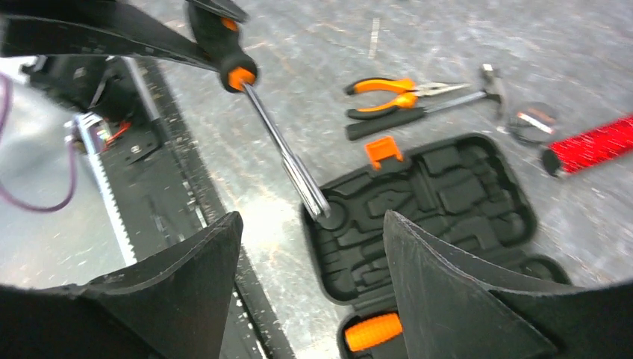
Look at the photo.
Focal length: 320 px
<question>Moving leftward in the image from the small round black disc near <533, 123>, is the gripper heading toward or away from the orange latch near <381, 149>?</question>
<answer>toward</answer>
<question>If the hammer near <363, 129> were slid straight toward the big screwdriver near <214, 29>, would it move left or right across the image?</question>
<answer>left</answer>
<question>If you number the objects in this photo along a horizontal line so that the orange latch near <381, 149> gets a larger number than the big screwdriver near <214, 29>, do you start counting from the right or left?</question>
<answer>left</answer>
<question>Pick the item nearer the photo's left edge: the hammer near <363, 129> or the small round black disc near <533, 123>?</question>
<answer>the hammer</answer>
